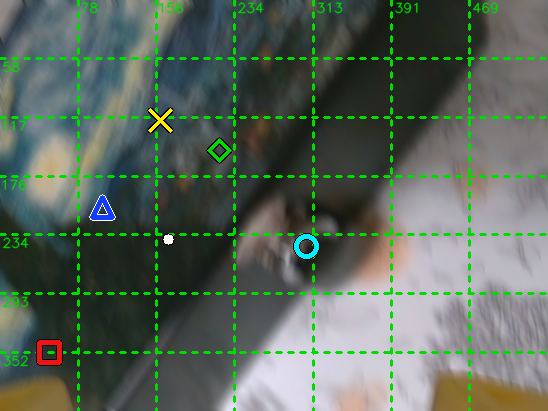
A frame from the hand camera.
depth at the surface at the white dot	14.6 cm
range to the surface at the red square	16.0 cm
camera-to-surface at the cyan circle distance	16.3 cm
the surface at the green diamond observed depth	14.5 cm
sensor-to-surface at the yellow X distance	15.8 cm
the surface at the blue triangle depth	16.3 cm
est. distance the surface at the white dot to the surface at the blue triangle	3.4 cm
